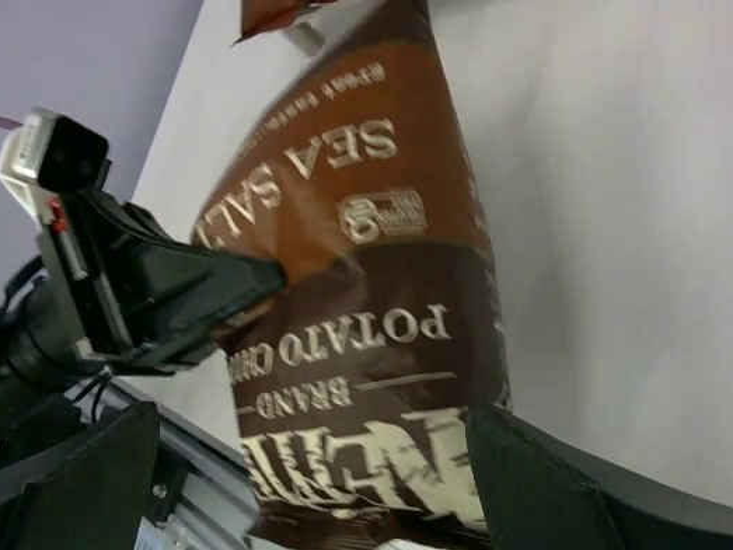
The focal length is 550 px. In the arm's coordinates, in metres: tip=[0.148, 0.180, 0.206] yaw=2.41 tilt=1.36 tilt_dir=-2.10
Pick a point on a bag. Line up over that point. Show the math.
Bag: at (362, 368)
Where the gripper would land: (581, 486)
Offset right in the image ~ -0.028 m
Offset up in the image ~ 0.036 m
Image right, in the arm's axes = (cos(yaw), sin(yaw)) = (cos(2.41), sin(2.41)) = (-0.744, 0.668)
Image up, in the arm's axes = (-sin(yaw), cos(yaw)) = (-0.668, -0.744)
Move = offset right * image right + offset up * image up = -0.028 * (-0.744, 0.668) + 0.036 * (-0.668, -0.744) = (-0.003, -0.045) m
Goal = tip + move = (0.148, 0.180) + (-0.003, -0.045) = (0.145, 0.135) m
Length of the move = sqrt((-0.003)**2 + (-0.045)**2) = 0.045 m
Lined up before moving (within 0.02 m)? 0.045 >= 0.02, so no
